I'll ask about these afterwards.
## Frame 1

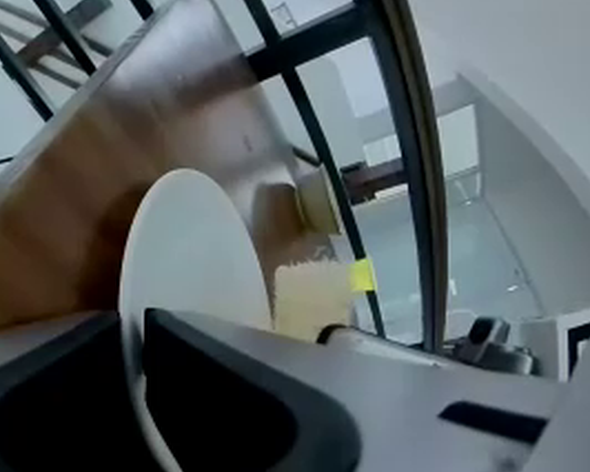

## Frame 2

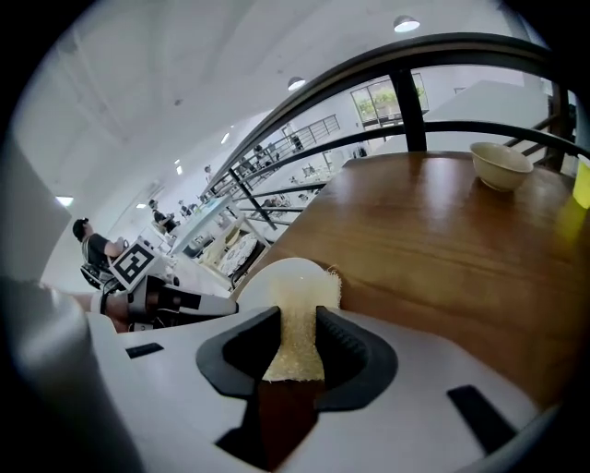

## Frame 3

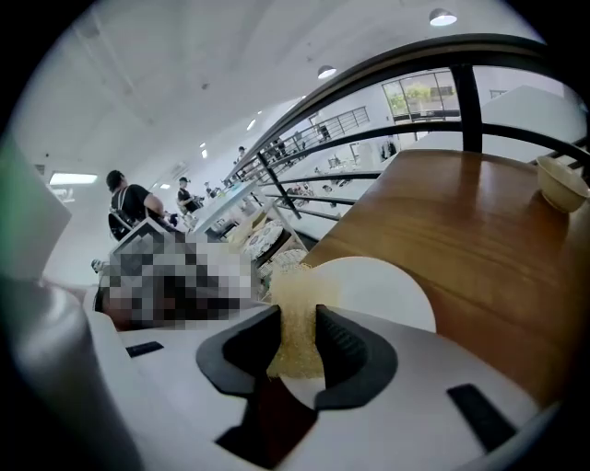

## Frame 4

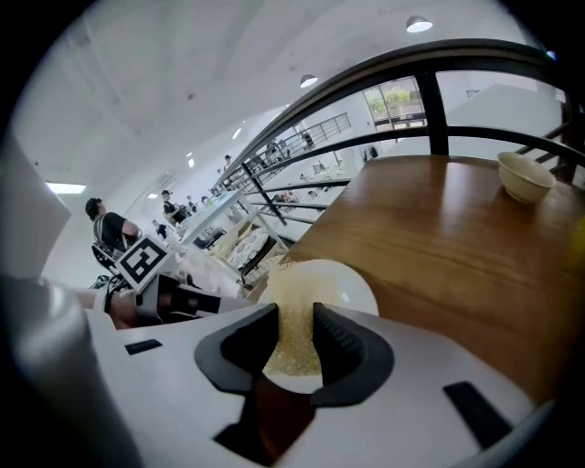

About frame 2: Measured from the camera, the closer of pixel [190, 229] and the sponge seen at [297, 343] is the sponge seen at [297, 343].
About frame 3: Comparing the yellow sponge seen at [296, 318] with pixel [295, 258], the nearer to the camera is the yellow sponge seen at [296, 318].
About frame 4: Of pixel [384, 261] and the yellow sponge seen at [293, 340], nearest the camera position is the yellow sponge seen at [293, 340].
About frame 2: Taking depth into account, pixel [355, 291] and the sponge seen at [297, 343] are 8.1 cm apart.
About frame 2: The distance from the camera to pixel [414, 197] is 18.1 cm.
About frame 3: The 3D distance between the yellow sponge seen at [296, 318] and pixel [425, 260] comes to 14.6 cm.
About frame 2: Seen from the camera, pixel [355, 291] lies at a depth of 14.1 cm.
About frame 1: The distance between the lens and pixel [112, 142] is 12.9 cm.
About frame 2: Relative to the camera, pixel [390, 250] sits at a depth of 15.0 cm.
